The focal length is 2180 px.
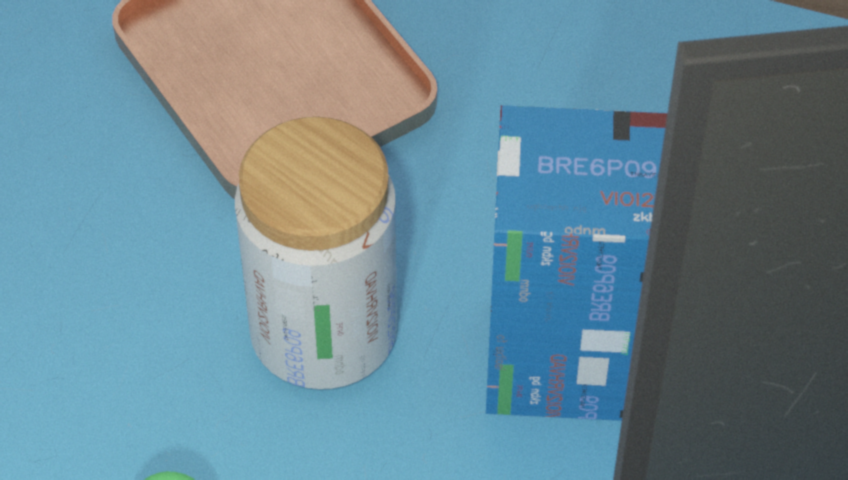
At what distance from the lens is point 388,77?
115.0 cm

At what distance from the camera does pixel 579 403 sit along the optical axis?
40.22 inches

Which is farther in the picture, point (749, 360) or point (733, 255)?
point (749, 360)

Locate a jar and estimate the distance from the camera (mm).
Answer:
(318, 251), 951 mm

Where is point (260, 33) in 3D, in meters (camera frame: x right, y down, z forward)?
(-0.088, -0.111, 1.168)

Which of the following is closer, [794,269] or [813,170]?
[813,170]

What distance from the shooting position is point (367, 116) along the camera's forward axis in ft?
3.724

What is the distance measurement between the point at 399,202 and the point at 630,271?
0.205 meters

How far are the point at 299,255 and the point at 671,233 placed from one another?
1.120 feet

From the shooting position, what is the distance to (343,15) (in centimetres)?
117.5

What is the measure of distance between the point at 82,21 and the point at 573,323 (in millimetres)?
362

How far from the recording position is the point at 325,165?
958mm

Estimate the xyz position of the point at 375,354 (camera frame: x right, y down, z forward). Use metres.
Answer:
(-0.023, 0.054, 1.032)

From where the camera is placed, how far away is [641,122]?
0.946 meters

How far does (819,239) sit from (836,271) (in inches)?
0.79

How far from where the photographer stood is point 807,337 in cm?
69.1

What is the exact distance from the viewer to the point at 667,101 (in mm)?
1145

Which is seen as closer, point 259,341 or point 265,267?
point 265,267
